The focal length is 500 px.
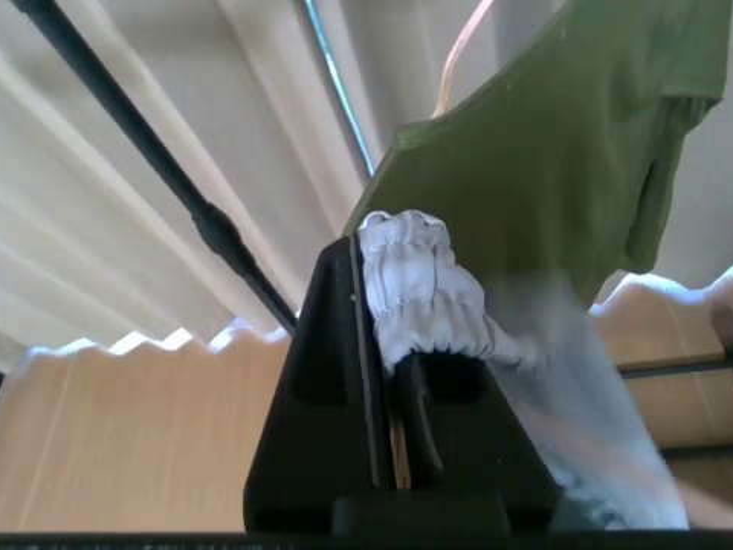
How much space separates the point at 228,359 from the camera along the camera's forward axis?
1.339 meters

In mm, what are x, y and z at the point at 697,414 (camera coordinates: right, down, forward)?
(650, 276, 1015)

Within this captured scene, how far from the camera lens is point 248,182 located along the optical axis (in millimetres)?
766

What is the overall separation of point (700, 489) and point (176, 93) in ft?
3.680

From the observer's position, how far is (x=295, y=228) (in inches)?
35.50

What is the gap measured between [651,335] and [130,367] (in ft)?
4.426

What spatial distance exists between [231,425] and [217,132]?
0.830 meters

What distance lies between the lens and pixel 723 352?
1053 mm

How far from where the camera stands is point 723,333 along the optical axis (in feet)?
3.493

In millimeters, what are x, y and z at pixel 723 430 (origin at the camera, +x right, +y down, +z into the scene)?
(683, 298, 992)

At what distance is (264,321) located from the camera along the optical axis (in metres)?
1.294

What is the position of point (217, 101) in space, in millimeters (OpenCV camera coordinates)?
(-198, -231, 646)

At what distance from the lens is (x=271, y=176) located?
78.6cm

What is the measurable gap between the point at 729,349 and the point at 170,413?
1313mm

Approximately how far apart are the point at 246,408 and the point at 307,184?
68.1 centimetres

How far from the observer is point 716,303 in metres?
1.093

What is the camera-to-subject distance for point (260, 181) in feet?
2.560
